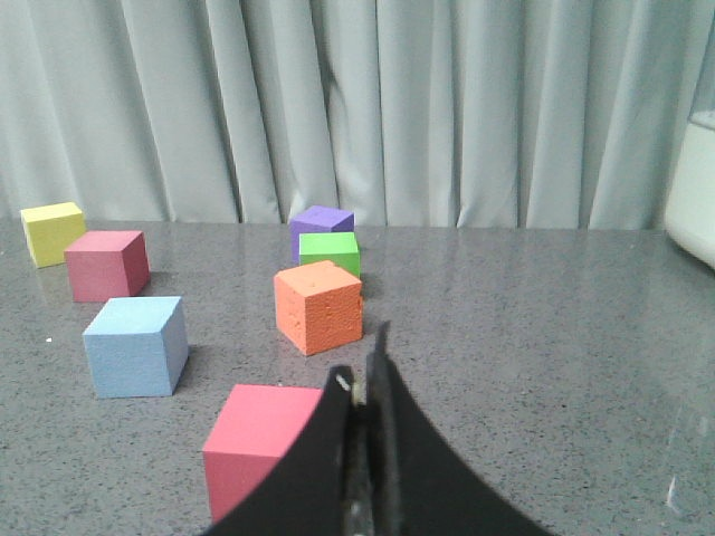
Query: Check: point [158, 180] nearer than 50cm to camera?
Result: No.
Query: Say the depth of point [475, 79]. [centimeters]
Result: 72.0cm.
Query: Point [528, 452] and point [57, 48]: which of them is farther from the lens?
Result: Point [57, 48].
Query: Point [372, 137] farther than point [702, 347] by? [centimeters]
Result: 26.8cm.
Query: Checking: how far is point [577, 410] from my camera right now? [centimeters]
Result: 42.2cm.
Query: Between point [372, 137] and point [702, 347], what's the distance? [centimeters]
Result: 46.5cm.
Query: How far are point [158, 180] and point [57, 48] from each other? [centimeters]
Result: 21.4cm.
